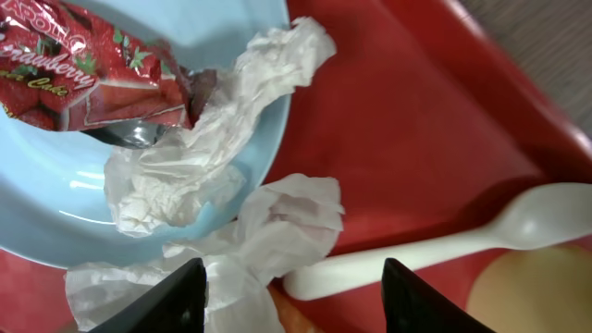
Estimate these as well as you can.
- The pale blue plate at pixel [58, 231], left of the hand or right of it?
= left
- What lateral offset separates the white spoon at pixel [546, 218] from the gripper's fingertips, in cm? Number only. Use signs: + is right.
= 11.6
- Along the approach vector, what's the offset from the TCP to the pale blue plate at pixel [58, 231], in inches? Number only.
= 2.0
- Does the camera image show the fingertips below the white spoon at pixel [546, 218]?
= yes
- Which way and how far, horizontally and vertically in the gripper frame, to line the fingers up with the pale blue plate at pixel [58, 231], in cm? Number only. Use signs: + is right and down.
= [-12.0, 2.3]
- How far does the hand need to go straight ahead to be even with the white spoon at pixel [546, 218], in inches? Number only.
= 1.6
